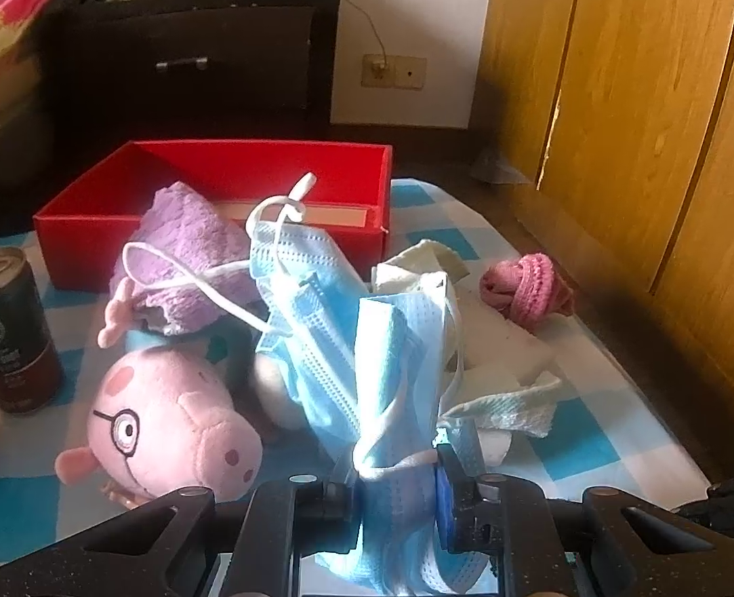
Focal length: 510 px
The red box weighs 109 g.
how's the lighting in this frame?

It's uneven, with a bright patch on the table and dark shadows in the background.

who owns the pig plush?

Can't tell from a photo

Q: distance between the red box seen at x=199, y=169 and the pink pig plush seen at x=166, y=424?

About 36.9 centimeters apart.

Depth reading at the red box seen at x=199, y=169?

49.4 centimeters, roughly.

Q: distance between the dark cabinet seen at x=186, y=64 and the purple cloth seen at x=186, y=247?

About 68.8 centimeters.

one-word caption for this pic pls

Clutter

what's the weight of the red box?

The red box weighs 109 g.

